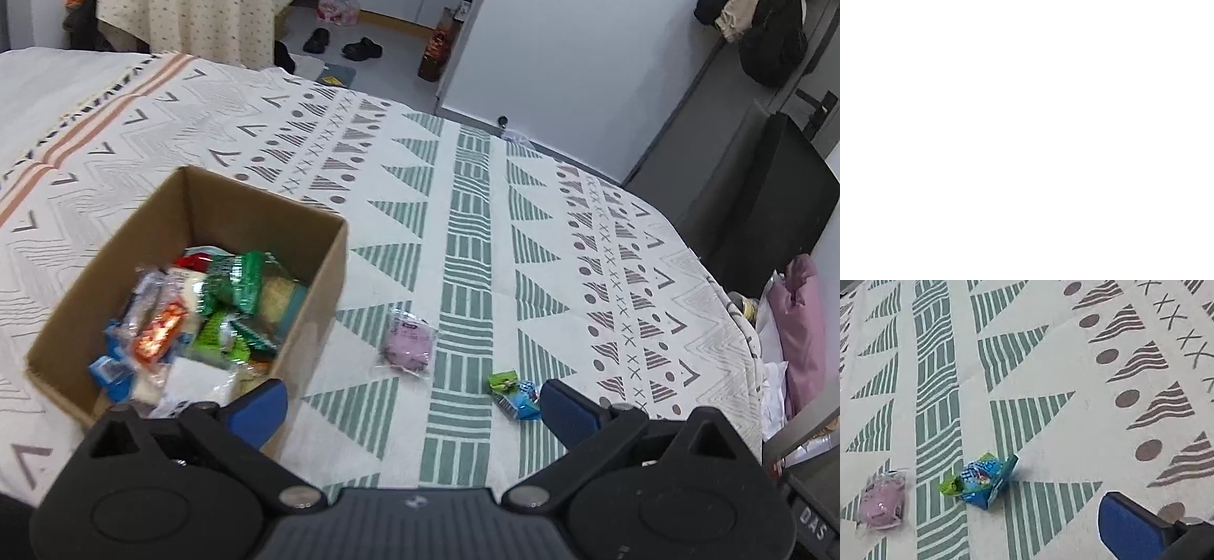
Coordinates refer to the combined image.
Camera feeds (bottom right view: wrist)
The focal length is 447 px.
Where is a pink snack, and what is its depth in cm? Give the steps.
Location: (884, 499)
Edge pixels: (878, 530), (884, 471)
Apparent size = sqrt((884 - 878)^2 + (530 - 471)^2) = 59 px
Actual size: about 5.1 cm
Depth = focal length * actual size / apparent size = 447 * 5.1 / 59 = 38.6 cm
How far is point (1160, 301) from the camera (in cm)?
32.2
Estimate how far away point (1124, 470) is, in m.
0.262
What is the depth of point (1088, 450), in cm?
28.9
